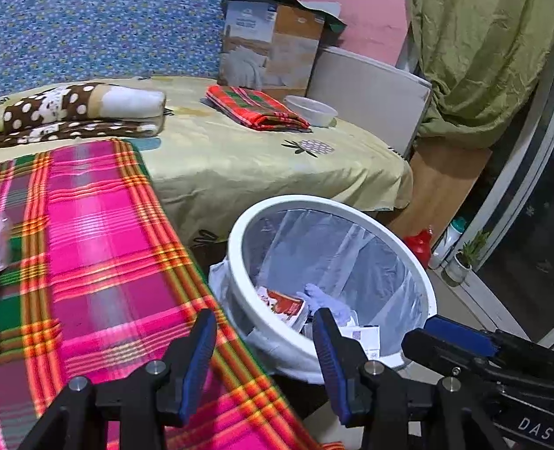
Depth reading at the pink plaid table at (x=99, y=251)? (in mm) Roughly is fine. 202
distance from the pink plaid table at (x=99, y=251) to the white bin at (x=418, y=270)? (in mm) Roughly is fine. 353
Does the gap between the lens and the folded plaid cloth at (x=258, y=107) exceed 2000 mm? No.
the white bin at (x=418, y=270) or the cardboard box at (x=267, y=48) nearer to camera white bin
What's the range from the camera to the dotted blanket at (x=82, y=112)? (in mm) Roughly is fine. 497
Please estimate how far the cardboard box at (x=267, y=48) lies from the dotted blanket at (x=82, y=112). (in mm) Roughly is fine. 796
